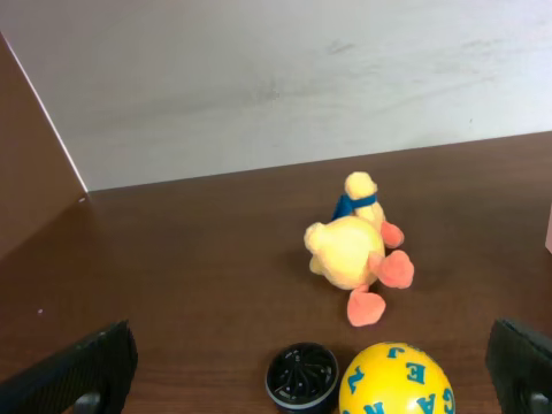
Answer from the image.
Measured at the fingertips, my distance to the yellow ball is 138mm.
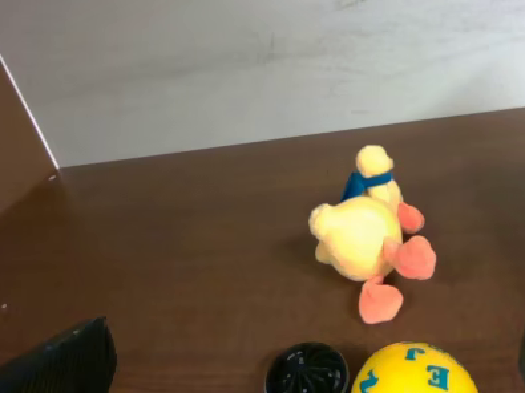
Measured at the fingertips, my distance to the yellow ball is 138mm.
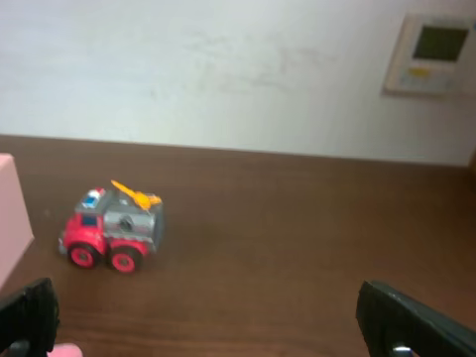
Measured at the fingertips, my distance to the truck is 236mm.
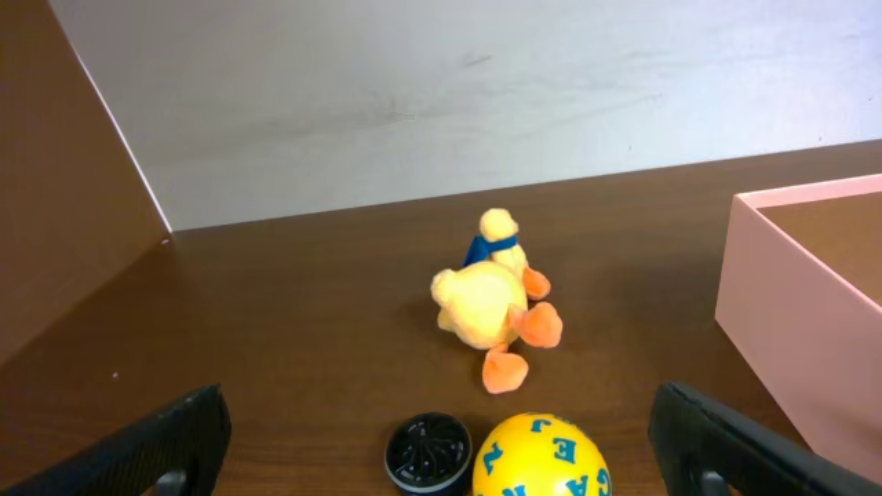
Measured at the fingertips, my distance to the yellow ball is 139mm.
